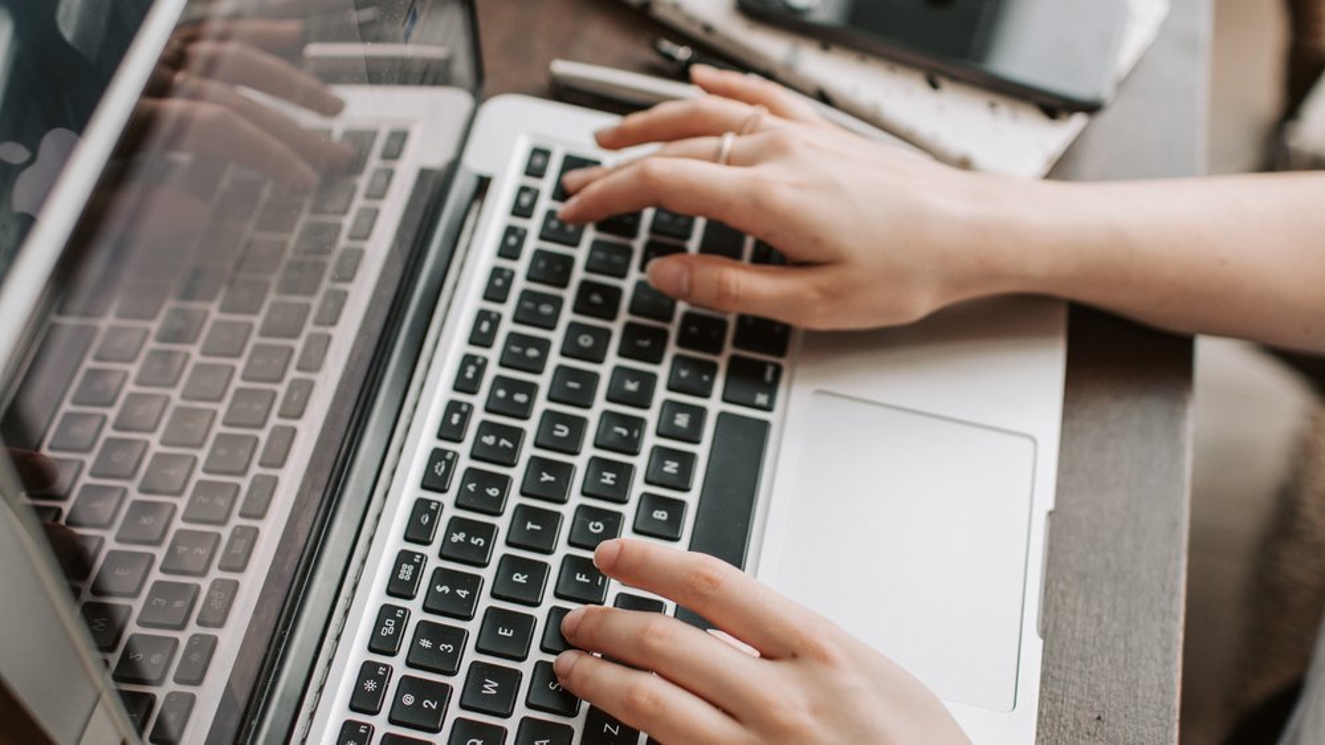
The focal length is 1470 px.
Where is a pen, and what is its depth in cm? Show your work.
Location: (676, 89)
Opposite edges: (549, 70), (928, 155)
Span in pixels = sqrt((928 - 549)^2 + (155 - 70)^2) = 388 px
Physical span ≈ 13.5 cm
Depth = focal length * physical span / span in pixels = 1470 * 13.5 / 388 = 51.1 cm
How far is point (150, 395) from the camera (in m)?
0.345
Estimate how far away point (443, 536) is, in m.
0.418
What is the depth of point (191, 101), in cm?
33.5
